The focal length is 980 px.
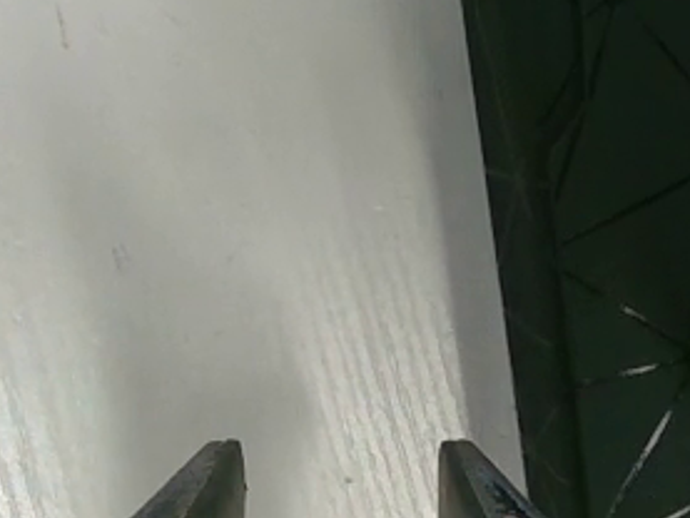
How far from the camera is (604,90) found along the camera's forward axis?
17.4 cm

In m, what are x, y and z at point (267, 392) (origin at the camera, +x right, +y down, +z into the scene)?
(-0.015, 0.026, 0.191)

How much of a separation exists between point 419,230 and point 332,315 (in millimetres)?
25

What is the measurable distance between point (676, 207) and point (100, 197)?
0.347 ft

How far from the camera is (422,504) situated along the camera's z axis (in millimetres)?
197

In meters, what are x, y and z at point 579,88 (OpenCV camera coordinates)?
(0.042, -0.030, 0.175)

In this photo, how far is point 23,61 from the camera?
183mm

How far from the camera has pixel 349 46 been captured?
0.197 metres

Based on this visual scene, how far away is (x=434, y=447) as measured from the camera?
0.648 ft

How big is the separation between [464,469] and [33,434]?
0.094 meters

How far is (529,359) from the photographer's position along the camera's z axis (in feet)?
0.599

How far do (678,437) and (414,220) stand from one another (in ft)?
0.217

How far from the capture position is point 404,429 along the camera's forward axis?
7.73 inches

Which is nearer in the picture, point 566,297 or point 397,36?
point 566,297

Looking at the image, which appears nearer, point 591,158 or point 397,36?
point 591,158

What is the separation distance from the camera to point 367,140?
0.646 ft

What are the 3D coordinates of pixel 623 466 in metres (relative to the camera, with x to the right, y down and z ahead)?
(0.050, 0.037, 0.171)

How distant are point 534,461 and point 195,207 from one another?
0.268 feet

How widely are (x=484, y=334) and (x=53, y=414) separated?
87 millimetres

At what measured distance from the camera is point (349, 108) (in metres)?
0.197
